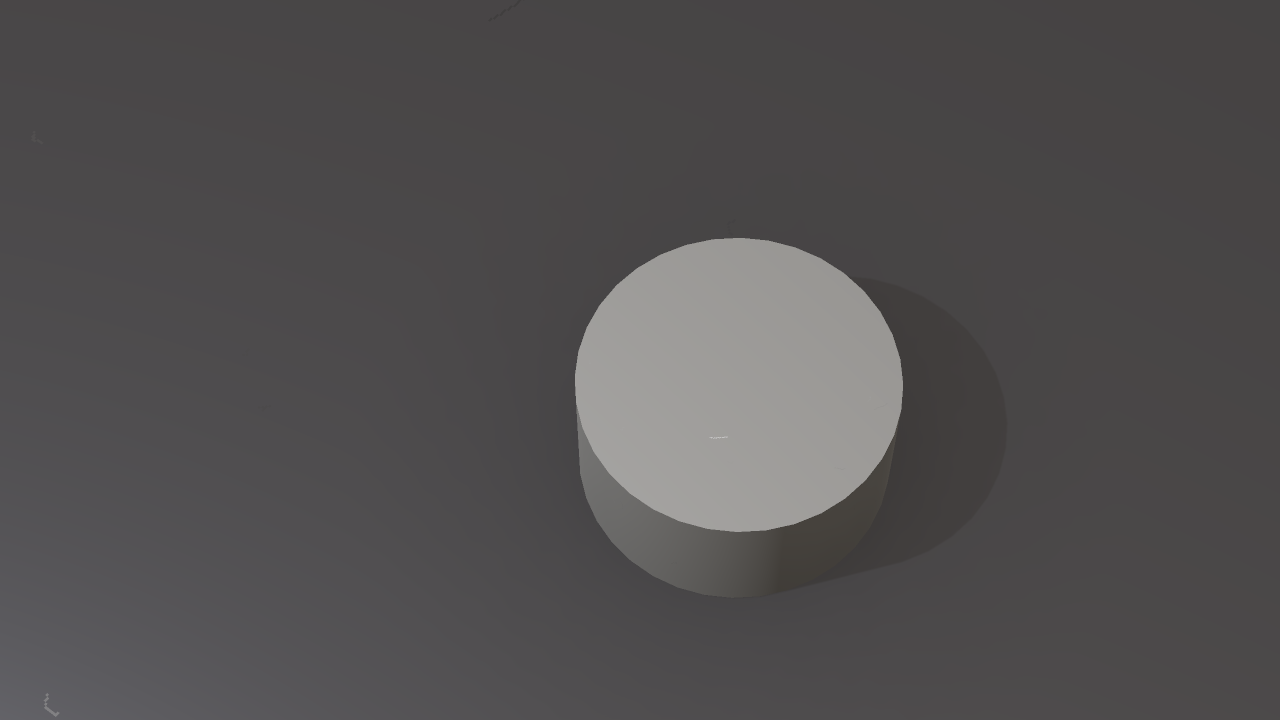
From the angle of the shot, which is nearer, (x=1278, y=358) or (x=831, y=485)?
(x=831, y=485)

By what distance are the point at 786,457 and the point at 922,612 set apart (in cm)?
3.9

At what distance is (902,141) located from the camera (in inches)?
19.16

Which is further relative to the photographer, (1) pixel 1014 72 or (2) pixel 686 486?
(1) pixel 1014 72

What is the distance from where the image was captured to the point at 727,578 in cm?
43.9

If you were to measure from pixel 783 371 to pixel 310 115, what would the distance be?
0.109 m

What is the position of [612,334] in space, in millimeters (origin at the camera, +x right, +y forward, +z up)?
(-4, 438, 4)

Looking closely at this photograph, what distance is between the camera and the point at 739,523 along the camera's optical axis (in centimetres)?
42.3

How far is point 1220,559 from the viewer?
45.0 centimetres

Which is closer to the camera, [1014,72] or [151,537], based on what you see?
[151,537]

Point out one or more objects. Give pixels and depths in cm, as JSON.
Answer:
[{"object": "cap", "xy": [737, 416], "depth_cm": 43.1}]

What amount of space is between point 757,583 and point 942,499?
0.120 ft

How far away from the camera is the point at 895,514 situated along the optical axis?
1.488ft

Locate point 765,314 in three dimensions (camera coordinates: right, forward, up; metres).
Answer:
(0.020, 0.440, 0.007)

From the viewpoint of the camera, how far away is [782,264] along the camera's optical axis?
444 millimetres

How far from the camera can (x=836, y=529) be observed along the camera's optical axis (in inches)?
17.11

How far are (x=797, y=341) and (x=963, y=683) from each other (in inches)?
2.43

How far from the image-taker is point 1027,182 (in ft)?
1.583
